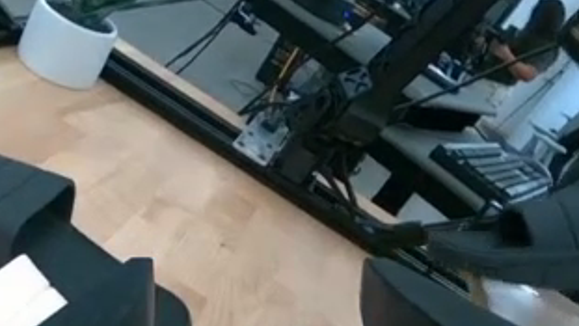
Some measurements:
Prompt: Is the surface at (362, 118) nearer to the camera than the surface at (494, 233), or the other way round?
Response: surface at (494, 233)

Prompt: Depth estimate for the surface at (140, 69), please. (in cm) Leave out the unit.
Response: 80.2

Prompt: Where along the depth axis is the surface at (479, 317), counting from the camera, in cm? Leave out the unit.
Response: 8.4

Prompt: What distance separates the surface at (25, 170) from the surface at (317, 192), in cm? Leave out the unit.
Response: 46.1

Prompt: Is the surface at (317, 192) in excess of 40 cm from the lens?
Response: Yes.

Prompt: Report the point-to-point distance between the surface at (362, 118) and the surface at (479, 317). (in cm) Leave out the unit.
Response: 65.8

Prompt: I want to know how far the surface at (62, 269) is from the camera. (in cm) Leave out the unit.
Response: 37.0

